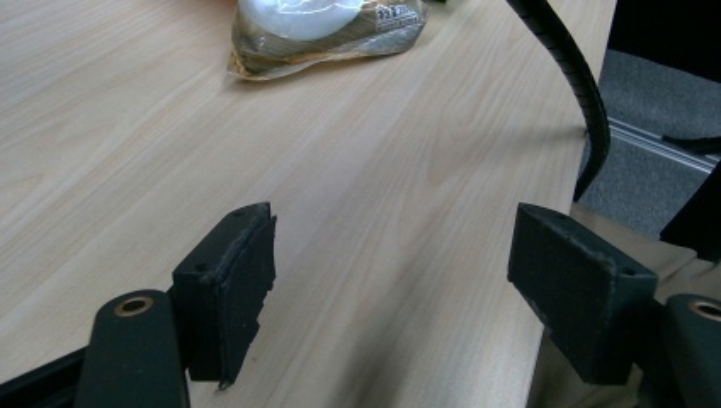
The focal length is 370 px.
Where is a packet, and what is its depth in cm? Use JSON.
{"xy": [293, 34], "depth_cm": 22.1}
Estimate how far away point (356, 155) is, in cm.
20.1
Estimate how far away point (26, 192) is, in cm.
17.2
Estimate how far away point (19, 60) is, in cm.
22.3
